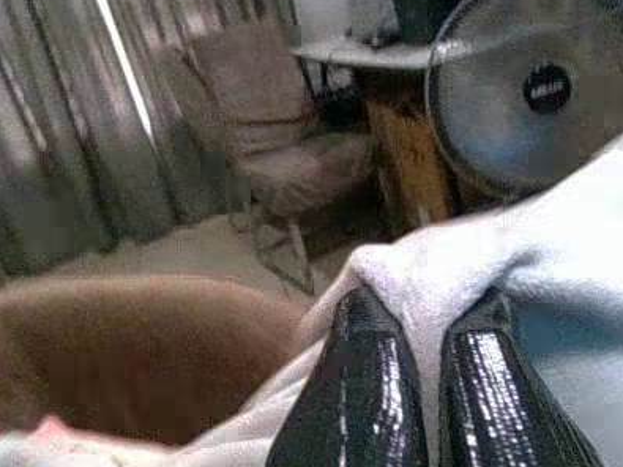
- range to pixel x=604, y=232: 114 millimetres
- range to pixel x=620, y=35: 1217 millimetres
- range to pixel x=555, y=29: 1221 millimetres
